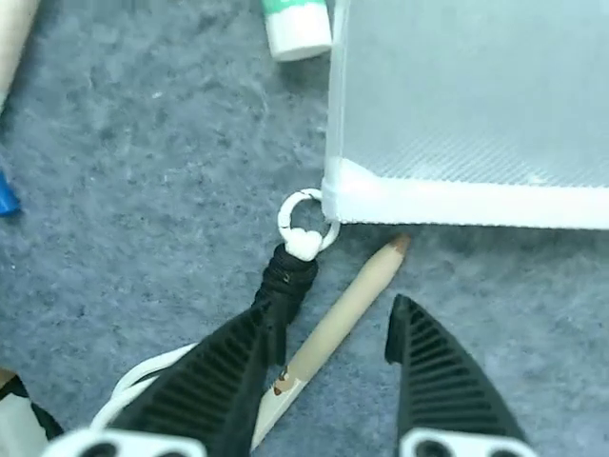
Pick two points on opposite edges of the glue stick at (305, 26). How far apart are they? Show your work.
Physical size ≈ 2.0 cm
Opposite edges: (267, 32), (328, 23)
Apparent size = √((328 - 267)² + (32 - 23)²) = 62 px
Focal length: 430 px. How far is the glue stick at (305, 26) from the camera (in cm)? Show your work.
Depth = focal length · physical size / apparent size = 430 · 2.0 / 62 = 13.9 cm
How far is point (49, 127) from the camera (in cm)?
15.6
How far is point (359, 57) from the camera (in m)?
0.141
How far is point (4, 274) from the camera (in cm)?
17.1
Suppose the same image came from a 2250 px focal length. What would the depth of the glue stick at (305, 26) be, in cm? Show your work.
Depth = focal length · physical size / apparent size = 2250 · 2.0 / 62 = 72.6 cm
